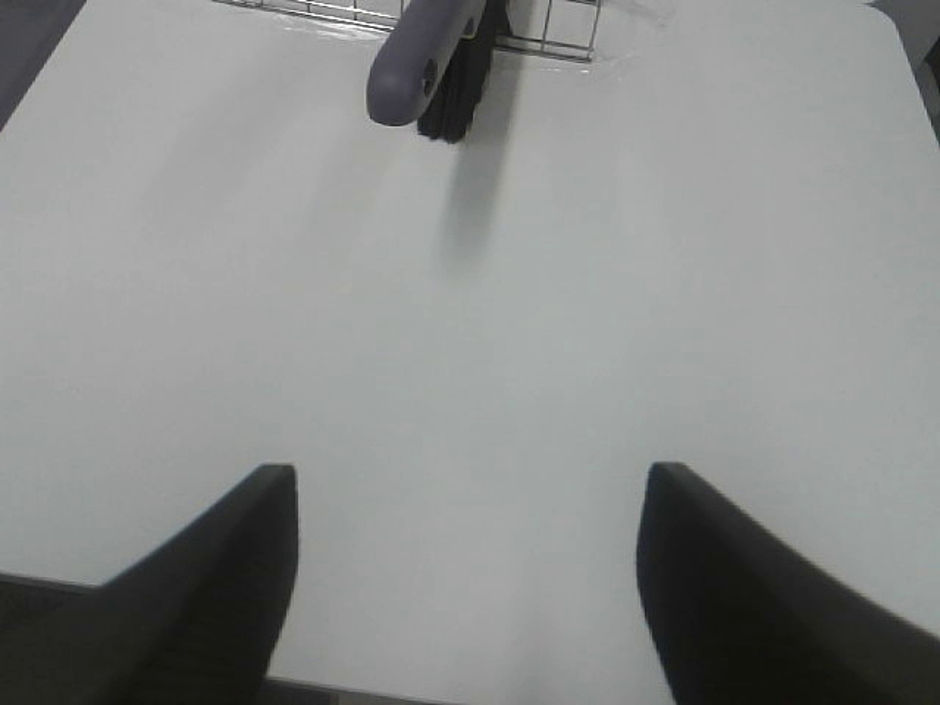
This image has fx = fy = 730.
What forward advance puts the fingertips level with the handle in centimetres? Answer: 25.6 cm
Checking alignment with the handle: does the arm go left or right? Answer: Left
